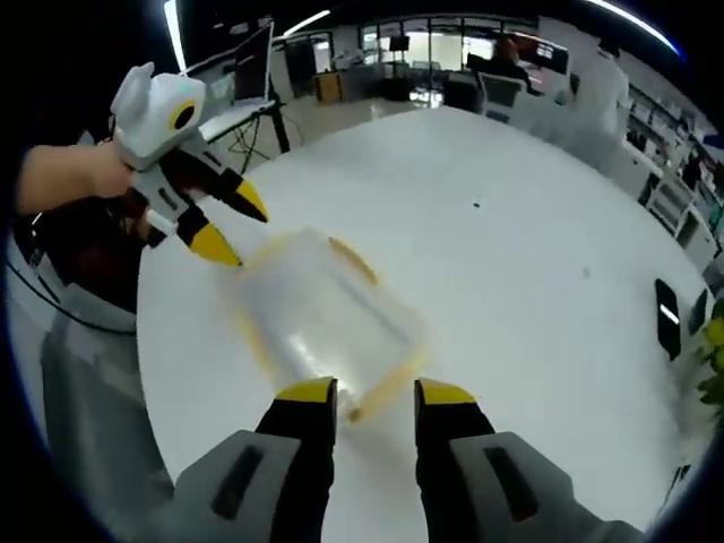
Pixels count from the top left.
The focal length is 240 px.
<question>With pixel column 413, row 445 as zero, what's the depth of the container at column 320, row 317? Answer in cm. Leave out the unit.</question>
<answer>8.7</answer>
<question>dist the container at column 320, row 317 to pixel column 260, row 103? Answer in cm. Leave out the unit.</question>
<answer>60.0</answer>
<question>In this picture, how far from the camera is pixel column 292, row 300? Answer in cm. Leave out the unit.</question>
<answer>27.0</answer>
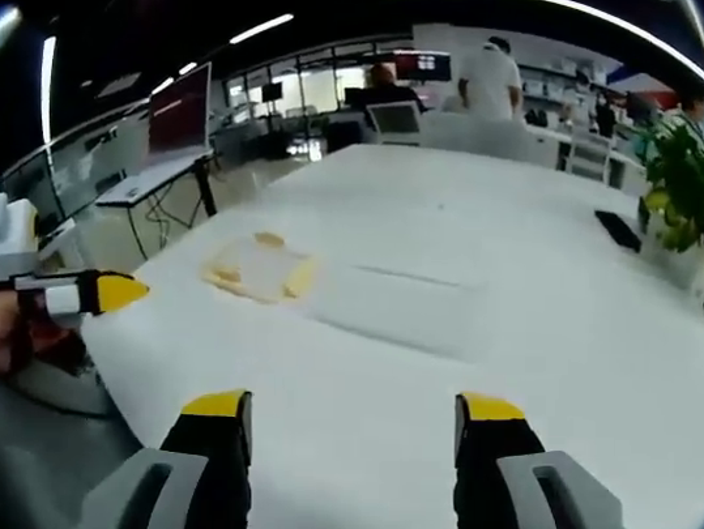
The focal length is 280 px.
<question>With the container at column 261, row 268 as zero, what's the depth of pixel column 297, row 132? Answer in cm. Leave out the unit.</question>
<answer>436.4</answer>
<question>dist pixel column 318, row 201 to the container at column 261, row 268? Answer in cm. Leave out the unit.</question>
<answer>25.6</answer>
<question>In this picture, how far from the camera is pixel column 278, row 139? Answer in cm. Leave out the unit.</question>
<answer>471.4</answer>
